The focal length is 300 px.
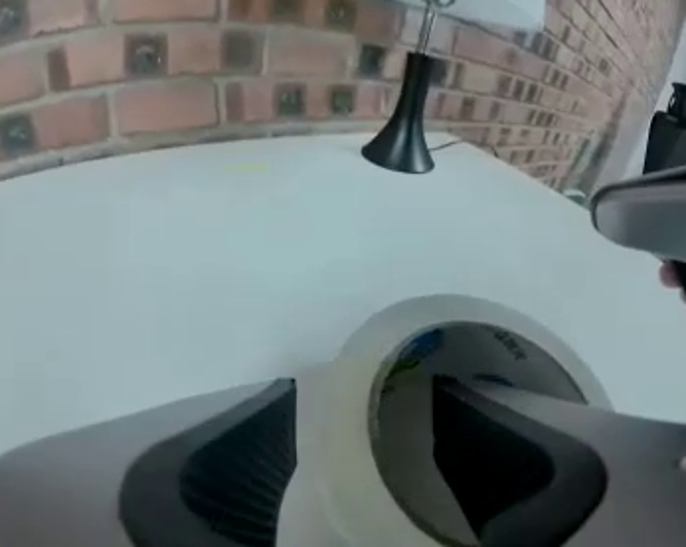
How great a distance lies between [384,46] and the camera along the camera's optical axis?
33.9cm

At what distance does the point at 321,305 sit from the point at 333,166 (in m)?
0.193

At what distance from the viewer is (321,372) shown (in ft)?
0.487

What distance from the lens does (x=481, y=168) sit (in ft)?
1.261

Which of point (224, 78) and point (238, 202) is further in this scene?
point (224, 78)

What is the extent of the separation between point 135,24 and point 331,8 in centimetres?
22.0

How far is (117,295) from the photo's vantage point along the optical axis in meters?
0.159

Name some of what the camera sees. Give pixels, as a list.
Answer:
- dark core [412, 334]

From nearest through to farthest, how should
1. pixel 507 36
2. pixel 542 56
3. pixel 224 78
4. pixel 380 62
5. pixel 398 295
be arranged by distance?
1. pixel 398 295
2. pixel 224 78
3. pixel 380 62
4. pixel 507 36
5. pixel 542 56

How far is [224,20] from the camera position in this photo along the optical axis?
0.236 metres

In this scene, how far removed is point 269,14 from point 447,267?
0.325 metres

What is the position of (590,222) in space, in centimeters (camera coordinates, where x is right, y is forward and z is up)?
(32.3, 31.5, 5.9)

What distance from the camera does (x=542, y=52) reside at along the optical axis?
0.487 m

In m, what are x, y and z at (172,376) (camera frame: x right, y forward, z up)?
(-0.082, 0.134, -0.051)

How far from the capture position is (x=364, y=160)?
1.112ft

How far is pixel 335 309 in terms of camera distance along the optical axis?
0.179 metres

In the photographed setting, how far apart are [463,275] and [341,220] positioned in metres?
0.108

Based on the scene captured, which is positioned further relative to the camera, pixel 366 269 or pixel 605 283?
pixel 605 283
